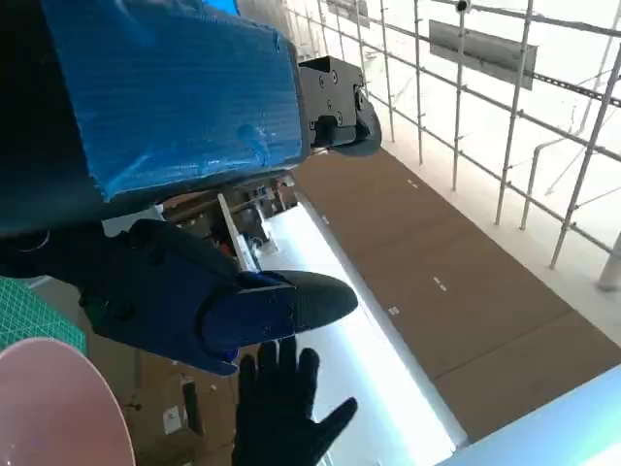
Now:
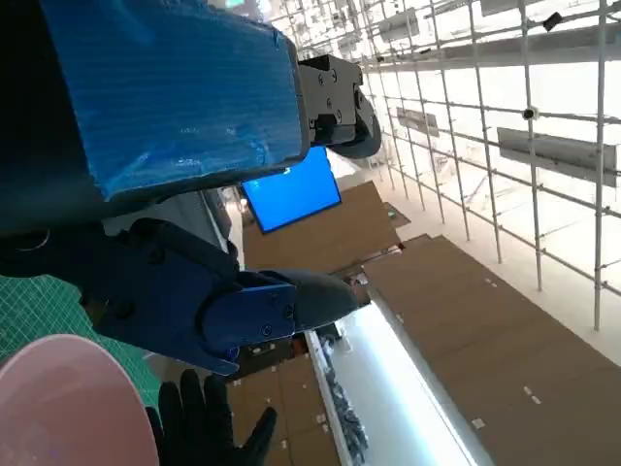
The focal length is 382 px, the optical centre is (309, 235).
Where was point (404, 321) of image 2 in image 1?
[329, 222]
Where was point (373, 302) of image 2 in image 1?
[299, 204]
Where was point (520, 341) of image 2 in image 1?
[434, 237]
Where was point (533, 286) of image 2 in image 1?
[448, 186]
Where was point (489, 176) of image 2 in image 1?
[417, 74]
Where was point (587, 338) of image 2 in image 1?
[489, 232]
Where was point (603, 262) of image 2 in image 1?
[510, 163]
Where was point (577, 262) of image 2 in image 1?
[488, 163]
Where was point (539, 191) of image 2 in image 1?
[462, 92]
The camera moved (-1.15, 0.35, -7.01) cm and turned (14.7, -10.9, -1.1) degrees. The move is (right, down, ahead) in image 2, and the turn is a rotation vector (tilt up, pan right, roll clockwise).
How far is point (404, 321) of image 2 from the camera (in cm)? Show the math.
Same point in image 1: (329, 222)
Lens distortion: small
Without the rotation = (329, 222) rotated by (-14.7, 10.9, 1.1) degrees = (405, 324)
Shift in y = 324 - 321 = 3 px, too small to triangulate
Estimated depth ≈ 296.3 cm
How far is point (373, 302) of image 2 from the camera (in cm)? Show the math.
Same point in image 1: (299, 204)
Lens distortion: small
Without the rotation = (299, 204) rotated by (-14.7, 10.9, 1.1) degrees = (373, 304)
Shift in y = 304 - 302 = 2 px, too small to triangulate
Estimated depth ≈ 366.6 cm
